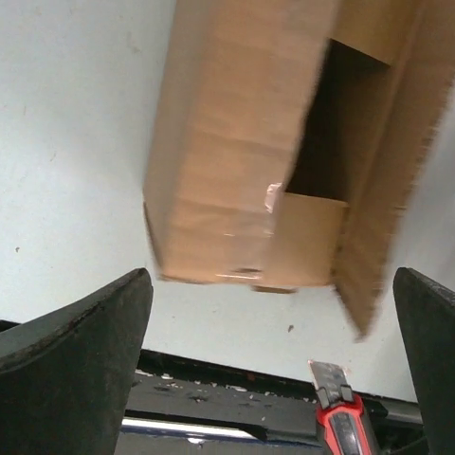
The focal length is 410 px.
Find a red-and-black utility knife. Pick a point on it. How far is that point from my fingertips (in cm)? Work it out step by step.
Where the fingertips would meet: at (273, 277), depth ≈ 14.9 cm
Red-and-black utility knife: at (345, 431), depth ≈ 23.6 cm
Forward = object depth - fingertip depth = 23.6 - 14.9 = 8.7 cm
Right of the fingertips ≈ 4.1 cm
Down from the fingertips ≈ 10.1 cm
Distance = √(forward² + right² + down²) = √(8.7² + 4.1² + 10.1²) = 13.9 cm
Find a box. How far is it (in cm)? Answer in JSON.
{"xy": [308, 82], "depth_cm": 17.6}
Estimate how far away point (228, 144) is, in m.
0.17
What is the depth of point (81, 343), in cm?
9.4
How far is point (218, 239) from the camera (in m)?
0.19
